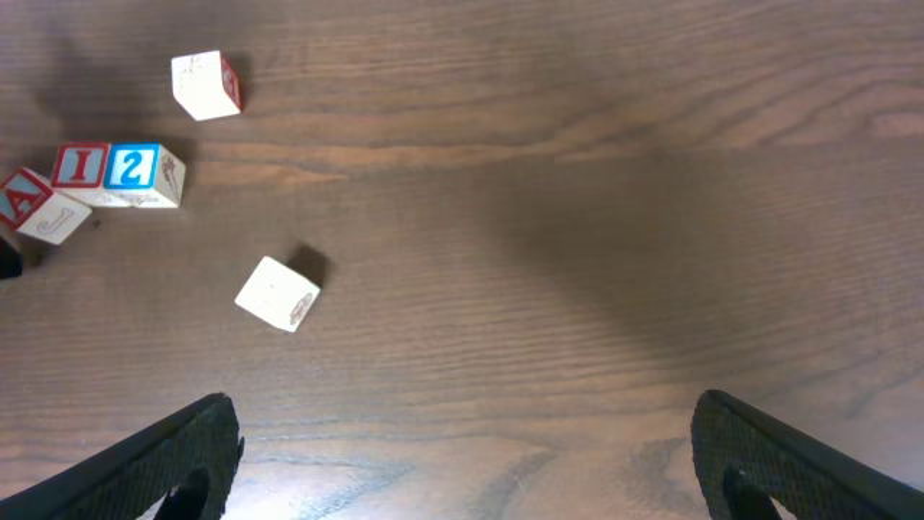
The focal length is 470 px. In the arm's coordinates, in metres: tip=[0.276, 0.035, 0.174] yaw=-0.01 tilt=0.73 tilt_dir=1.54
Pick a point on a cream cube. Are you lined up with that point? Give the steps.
Cream cube: at (146, 172)
Spot straight below the gripper: (453, 412)
Offset right in the image ≈ -0.182 m
Offset up in the image ≈ 0.134 m
Image right, in the arm's axes = (cos(yaw), sin(yaw)) = (cos(-0.01), sin(-0.01)) = (1.000, -0.010)
Image up, in the arm's axes = (-sin(yaw), cos(yaw)) = (0.010, 1.000)
Move = offset right × image right + offset up × image up = -0.182 × (1.000, -0.010) + 0.134 × (0.010, 1.000) = (-0.181, 0.136) m
Goal = tip + move = (0.276, 0.035) + (-0.181, 0.136) = (0.095, 0.171) m
Distance to move = √((-0.181)² + 0.136²) = 0.226 m
Lined up (within 0.02 m)? 0.226 ≥ 0.02, so no
